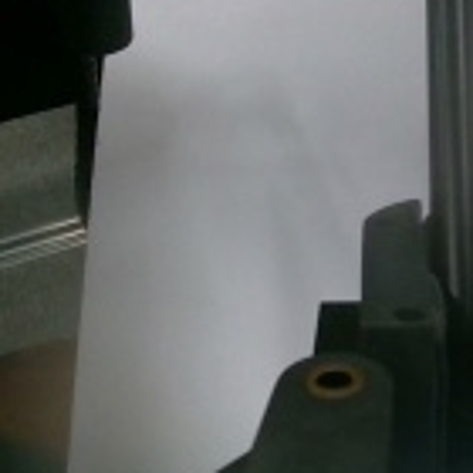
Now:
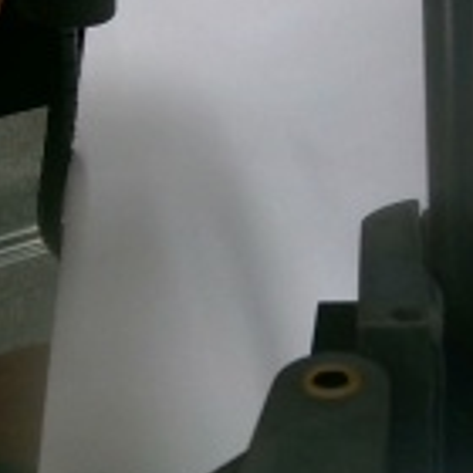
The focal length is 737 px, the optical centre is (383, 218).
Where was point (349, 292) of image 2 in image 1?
[352, 292]
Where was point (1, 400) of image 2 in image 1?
[26, 392]
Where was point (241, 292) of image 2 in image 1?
[252, 291]
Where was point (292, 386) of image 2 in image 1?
on the gripper
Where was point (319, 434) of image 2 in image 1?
on the gripper
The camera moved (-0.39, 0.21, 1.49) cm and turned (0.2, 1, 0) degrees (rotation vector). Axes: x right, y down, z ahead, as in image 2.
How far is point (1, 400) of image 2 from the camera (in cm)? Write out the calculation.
In image 1: (26, 392)
Lens distortion: small
Corrected for the turn = (26, 392) rotated by (-0.2, -1, 0) degrees = (10, 396)
Parallax in x = 10 − 1 = 9 px, too small to triangulate
Depth ≈ 33.5 cm
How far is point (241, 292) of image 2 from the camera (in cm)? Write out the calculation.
In image 1: (252, 291)
Lens distortion: small
Corrected for the turn = (252, 291) rotated by (-0.2, -1, 0) degrees = (239, 294)
Parallax in x = 239 − 241 = -2 px, too small to triangulate
Depth ≈ 23.9 cm
